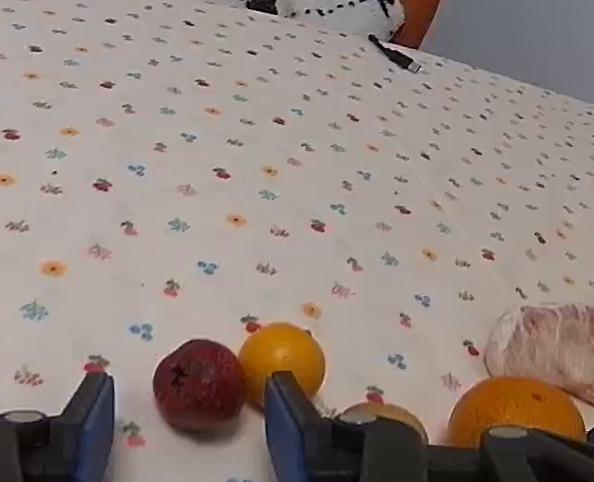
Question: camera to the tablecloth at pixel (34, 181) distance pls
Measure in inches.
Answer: Roughly 9.4 inches.

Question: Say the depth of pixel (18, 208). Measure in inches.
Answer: Its depth is about 8.8 inches.

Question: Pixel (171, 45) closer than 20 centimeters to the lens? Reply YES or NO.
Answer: NO

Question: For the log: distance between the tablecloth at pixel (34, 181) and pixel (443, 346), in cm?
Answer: Close to 16.3 centimeters.

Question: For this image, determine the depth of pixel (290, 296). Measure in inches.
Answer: Around 9.5 inches.

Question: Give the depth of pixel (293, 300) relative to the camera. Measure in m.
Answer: It's about 0.242 meters away.

